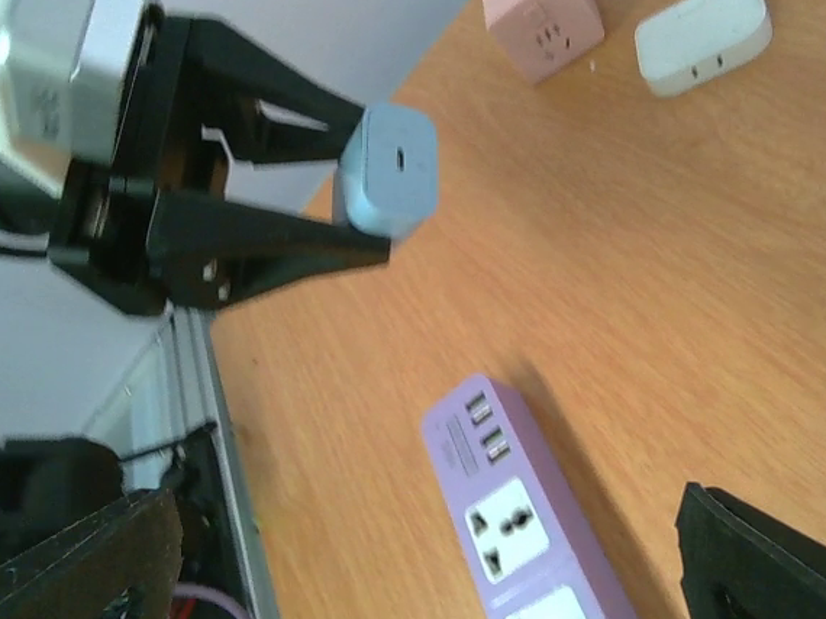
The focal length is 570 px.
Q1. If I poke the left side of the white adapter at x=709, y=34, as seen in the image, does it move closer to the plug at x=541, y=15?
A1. no

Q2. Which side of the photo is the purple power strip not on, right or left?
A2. left

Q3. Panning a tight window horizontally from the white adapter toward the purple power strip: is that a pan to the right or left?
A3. left

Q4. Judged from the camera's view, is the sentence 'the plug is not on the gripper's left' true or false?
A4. true

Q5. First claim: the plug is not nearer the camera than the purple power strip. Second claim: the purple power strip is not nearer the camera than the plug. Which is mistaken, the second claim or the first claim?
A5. the second claim

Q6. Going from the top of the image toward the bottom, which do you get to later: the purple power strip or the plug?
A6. the purple power strip

